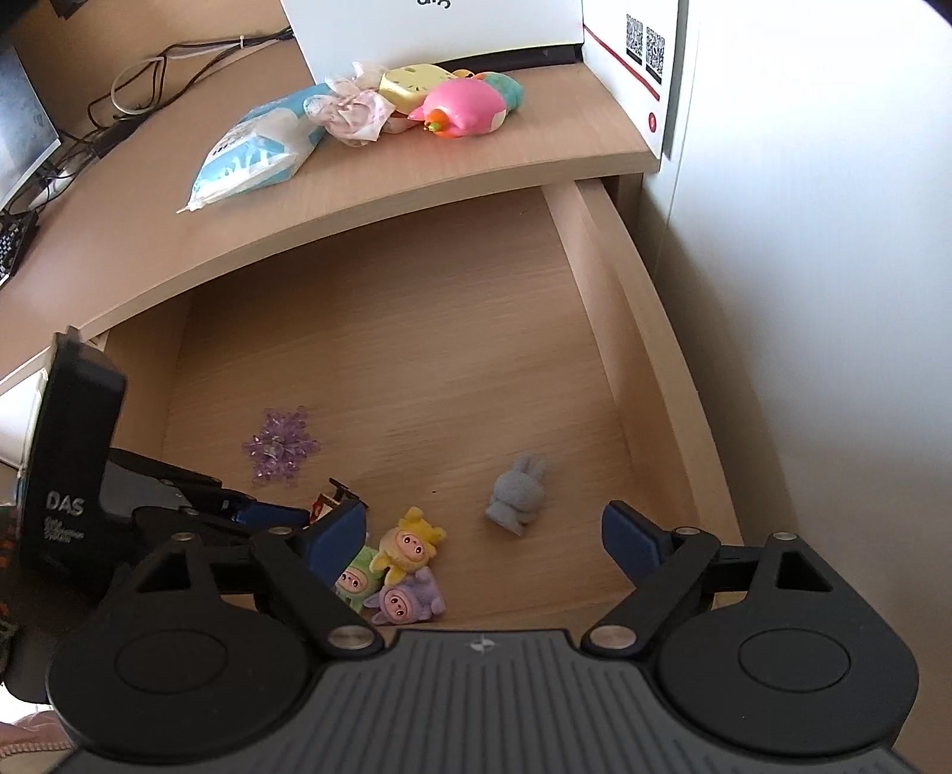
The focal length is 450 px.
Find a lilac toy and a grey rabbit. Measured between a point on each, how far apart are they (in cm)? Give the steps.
Lilac toy: pixel (415, 600), depth: about 24.4 cm
Grey rabbit: pixel (517, 493), depth: about 25.9 cm
Difference across the image: about 8.6 cm
Depth difference = 25.9 - 24.4 = 1.5 cm
Straight-line distance = sqrt(difference across the image^2 + depth difference^2) = sqrt(8.6^2 + 1.5^2) = 8.7 cm
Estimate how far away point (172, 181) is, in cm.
30.0
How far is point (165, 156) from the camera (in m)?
0.338
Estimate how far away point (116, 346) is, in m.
0.281
